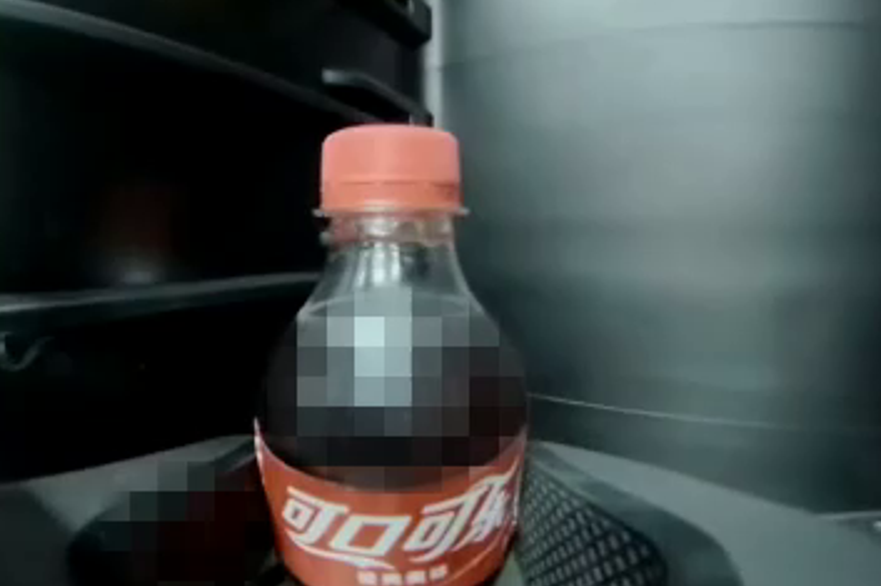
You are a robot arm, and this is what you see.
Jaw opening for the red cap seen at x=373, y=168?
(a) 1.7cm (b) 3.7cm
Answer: a
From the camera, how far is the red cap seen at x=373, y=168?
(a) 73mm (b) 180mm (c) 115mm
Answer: a
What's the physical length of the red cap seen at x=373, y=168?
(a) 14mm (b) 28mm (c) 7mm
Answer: b
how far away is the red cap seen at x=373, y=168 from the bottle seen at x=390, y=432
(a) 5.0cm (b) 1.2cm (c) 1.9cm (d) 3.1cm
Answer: a
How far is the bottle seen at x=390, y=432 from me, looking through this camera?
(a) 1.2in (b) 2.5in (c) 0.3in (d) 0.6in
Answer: b
